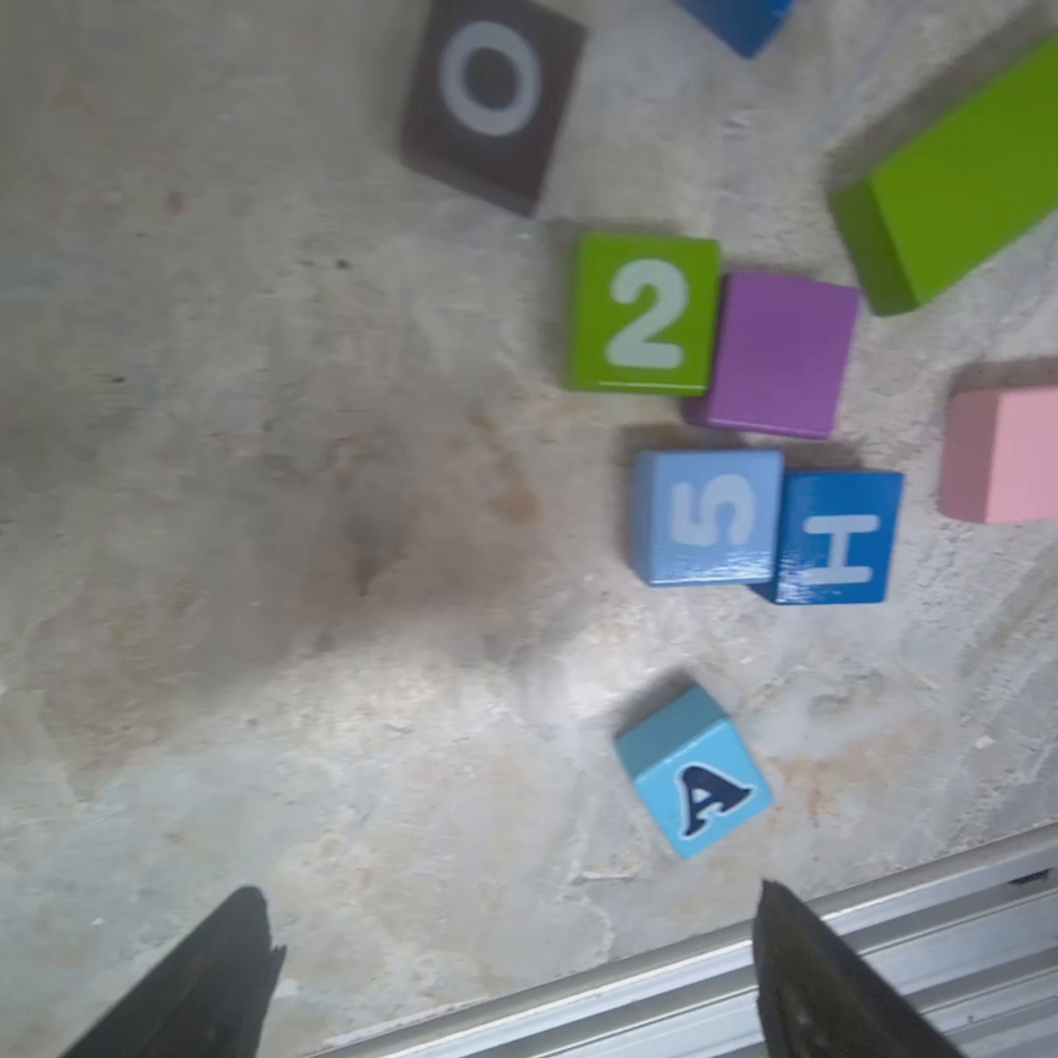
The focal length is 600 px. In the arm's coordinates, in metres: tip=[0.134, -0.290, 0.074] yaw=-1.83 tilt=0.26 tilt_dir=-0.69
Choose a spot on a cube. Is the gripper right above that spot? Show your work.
Cube: at (694, 784)
Going straight down, the gripper lands at: (489, 708)
Offset right in the picture: about 0.049 m
Offset up in the picture: about -0.013 m
Picture right, in the arm's axes = (cos(yaw), sin(yaw)) = (cos(-1.83), sin(-1.83)) = (-0.256, -0.967)
Picture up, in the arm's axes = (-sin(yaw), cos(yaw)) = (0.967, -0.256)
Move = offset right * picture right + offset up * picture up = 0.049 * (-0.256, -0.967) + (-0.013) * (0.967, -0.256) = (-0.025, -0.044) m
Goal = tip + move = (0.134, -0.290) + (-0.025, -0.044) = (0.109, -0.334) m
Length of the move = sqrt((-0.025)^2 + (-0.044)^2) = 0.051 m
Lined up (within 0.02 m)? 0.051 >= 0.02, so no
